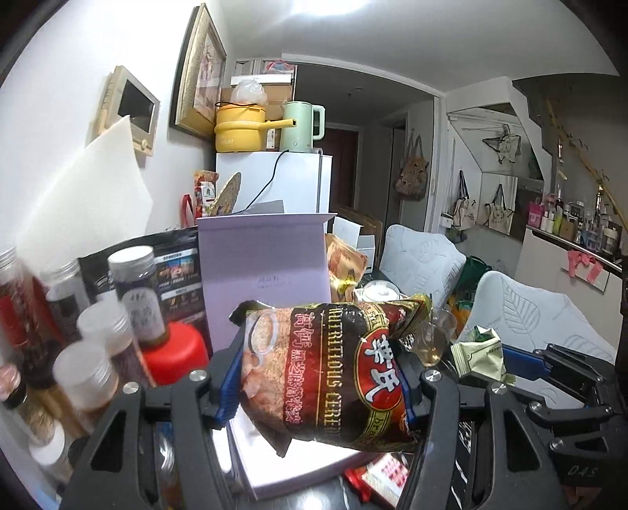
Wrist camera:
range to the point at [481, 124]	62.8 inches
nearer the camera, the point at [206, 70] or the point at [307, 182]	the point at [206, 70]
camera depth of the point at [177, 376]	9.1 inches
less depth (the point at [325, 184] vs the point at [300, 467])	the point at [300, 467]
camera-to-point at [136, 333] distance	8.6 inches
